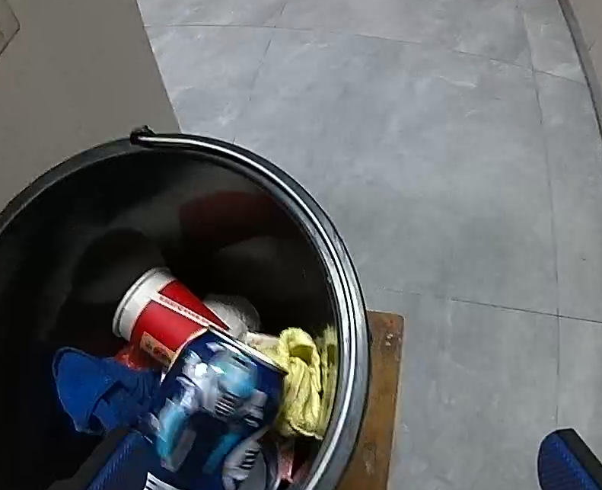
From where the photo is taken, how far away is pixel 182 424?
23.1 cm

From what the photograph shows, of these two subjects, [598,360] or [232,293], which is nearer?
[232,293]

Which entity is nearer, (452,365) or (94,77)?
(94,77)

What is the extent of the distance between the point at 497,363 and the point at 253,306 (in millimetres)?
650

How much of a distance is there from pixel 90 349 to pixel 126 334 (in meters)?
0.05

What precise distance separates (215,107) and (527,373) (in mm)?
948

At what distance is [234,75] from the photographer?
118.7 centimetres

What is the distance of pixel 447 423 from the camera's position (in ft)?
2.60

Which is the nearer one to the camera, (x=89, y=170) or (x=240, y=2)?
(x=89, y=170)

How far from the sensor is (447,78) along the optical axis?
1166mm

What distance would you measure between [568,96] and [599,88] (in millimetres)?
103

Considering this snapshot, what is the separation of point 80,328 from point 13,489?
15.3 cm

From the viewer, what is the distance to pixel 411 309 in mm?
893

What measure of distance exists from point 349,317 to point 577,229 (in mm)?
974

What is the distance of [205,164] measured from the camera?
253 millimetres

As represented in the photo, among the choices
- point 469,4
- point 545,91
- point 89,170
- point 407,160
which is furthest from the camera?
point 469,4

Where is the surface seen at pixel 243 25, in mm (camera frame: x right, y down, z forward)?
(-180, -656, 1285)

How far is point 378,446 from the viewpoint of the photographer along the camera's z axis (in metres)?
0.40

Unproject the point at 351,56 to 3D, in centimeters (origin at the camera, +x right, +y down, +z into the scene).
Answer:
(13.1, -52.0, 120.7)

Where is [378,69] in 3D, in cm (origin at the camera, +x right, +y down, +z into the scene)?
(19.8, -47.2, 118.0)

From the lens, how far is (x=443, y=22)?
1.28 m

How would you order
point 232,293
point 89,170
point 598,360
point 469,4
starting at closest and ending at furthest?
point 89,170 → point 232,293 → point 598,360 → point 469,4

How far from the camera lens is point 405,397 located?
2.687 ft
